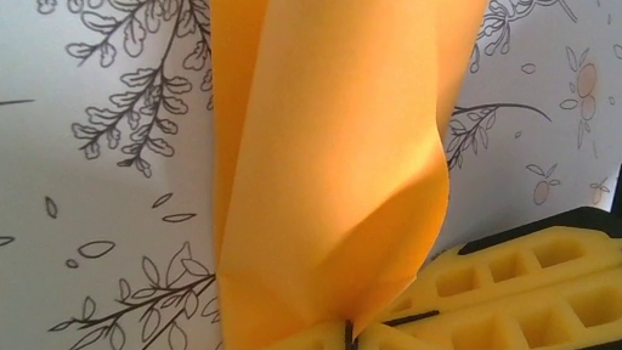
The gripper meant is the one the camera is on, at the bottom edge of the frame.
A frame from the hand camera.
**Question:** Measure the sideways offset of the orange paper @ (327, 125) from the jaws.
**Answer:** 0.4 centimeters left

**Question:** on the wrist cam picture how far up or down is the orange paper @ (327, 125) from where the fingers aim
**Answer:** 4.6 centimeters up

